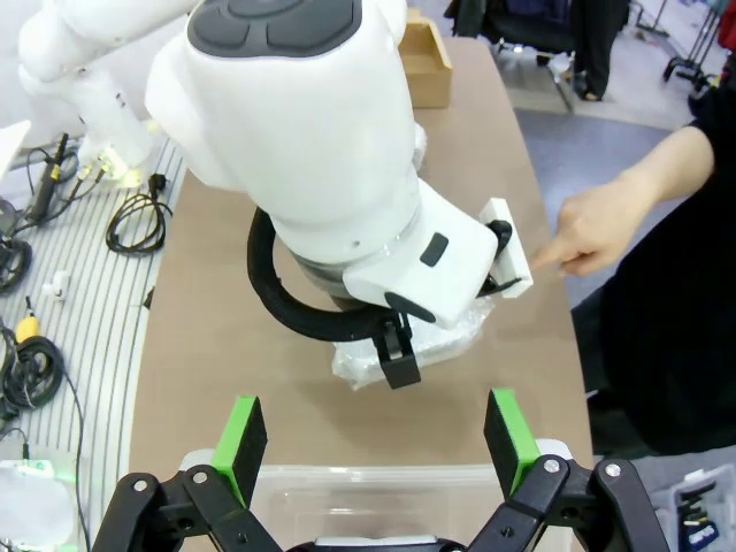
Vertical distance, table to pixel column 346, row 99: 0.414 m.
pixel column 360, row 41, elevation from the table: 0.432 m.
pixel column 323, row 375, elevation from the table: 0.000 m.
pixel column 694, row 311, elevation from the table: 0.090 m.
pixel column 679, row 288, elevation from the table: 0.079 m.
